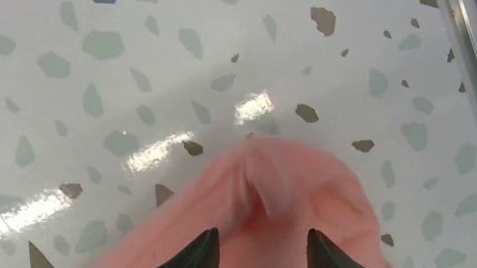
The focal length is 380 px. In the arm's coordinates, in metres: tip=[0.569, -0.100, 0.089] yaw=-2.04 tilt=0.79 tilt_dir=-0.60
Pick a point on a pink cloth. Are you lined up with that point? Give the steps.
Pink cloth: pixel (271, 190)
Spot straight below the gripper: (249, 217)
Error right in the picture ≈ 0.011 m
Error up in the picture ≈ 0.014 m
Picture right, in the arm's axes = (cos(yaw), sin(yaw)) = (cos(-2.04), sin(-2.04)) = (-0.452, -0.892)
Picture up, in the arm's axes = (-sin(yaw), cos(yaw)) = (0.892, -0.452)
Move = error right * picture right + error up * picture up = 0.011 * (-0.452, -0.892) + 0.014 * (0.892, -0.452) = (0.008, -0.016) m
Target = tip + move = (0.569, -0.100) + (0.008, -0.016) = (0.577, -0.116) m
Length of the move = sqrt(0.008^2 + (-0.016)^2) = 0.018 m
Lined up (within 0.02 m)? 0.018 < 0.02, so yes
